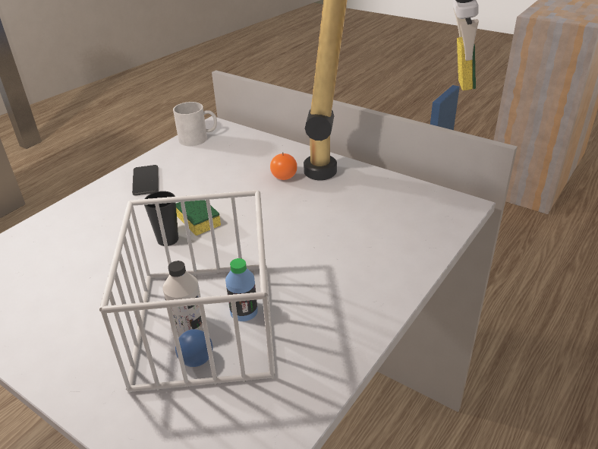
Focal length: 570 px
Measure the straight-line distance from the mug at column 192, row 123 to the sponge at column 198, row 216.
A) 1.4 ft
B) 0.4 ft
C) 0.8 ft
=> A) 1.4 ft
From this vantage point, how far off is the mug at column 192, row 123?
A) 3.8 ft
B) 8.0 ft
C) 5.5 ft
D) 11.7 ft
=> C) 5.5 ft
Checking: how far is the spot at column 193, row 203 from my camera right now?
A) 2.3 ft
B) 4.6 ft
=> B) 4.6 ft
